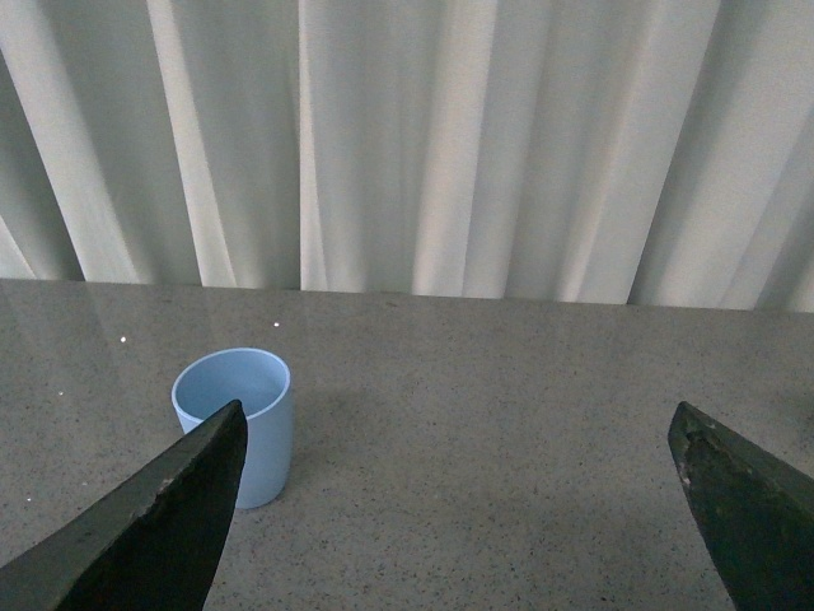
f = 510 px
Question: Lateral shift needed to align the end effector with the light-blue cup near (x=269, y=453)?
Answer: Roughly 4.1 inches to the left.

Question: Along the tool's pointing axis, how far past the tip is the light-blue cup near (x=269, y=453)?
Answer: 7.1 inches or so.

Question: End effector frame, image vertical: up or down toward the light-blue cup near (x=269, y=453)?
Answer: Camera frame says down.

